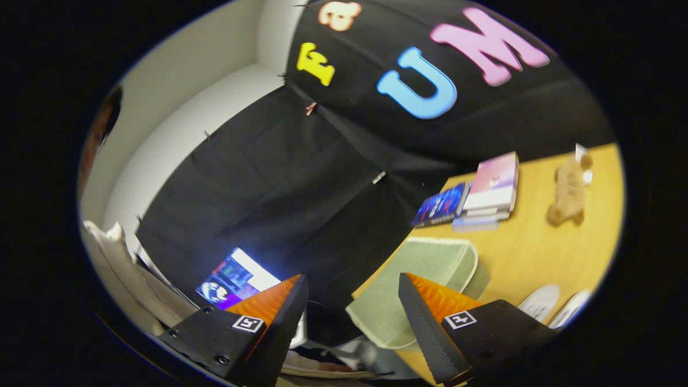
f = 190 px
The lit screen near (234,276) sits 32.5 inches from the camera.
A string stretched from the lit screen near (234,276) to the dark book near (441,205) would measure 44.0 inches.
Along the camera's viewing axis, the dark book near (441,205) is 26.0 inches out.
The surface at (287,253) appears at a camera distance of 40.3 inches.
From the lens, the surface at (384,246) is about 43.0 inches away.
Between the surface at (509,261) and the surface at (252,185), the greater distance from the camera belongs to the surface at (252,185).
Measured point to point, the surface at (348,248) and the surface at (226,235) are 30.2 inches apart.
